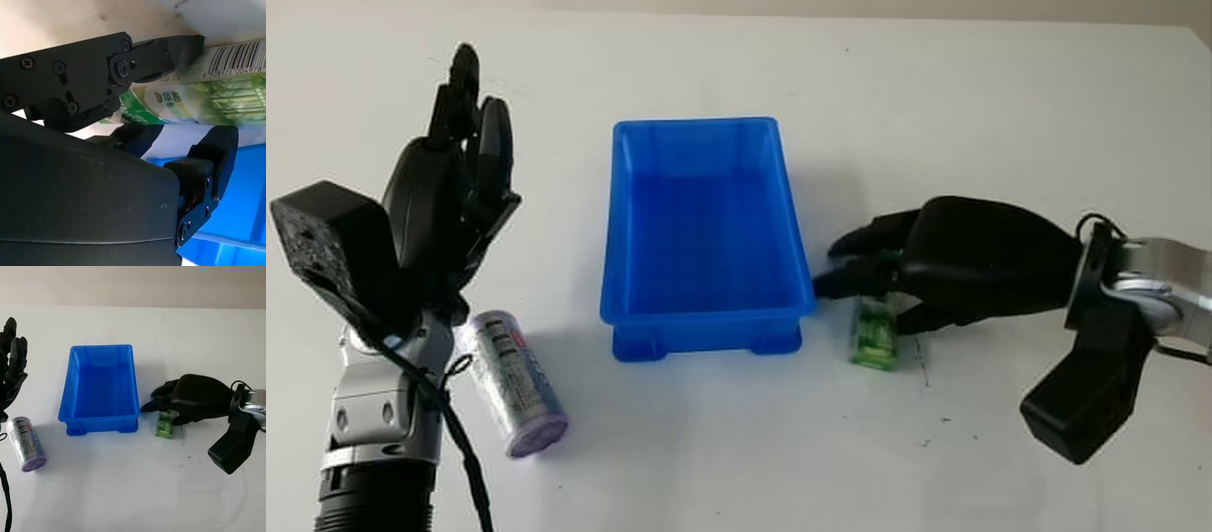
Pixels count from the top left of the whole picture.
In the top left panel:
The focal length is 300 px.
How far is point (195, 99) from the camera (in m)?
0.146
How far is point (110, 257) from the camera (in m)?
0.072
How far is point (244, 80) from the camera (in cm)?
12.6
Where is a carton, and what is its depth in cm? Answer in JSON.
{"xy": [244, 92], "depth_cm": 13.1}
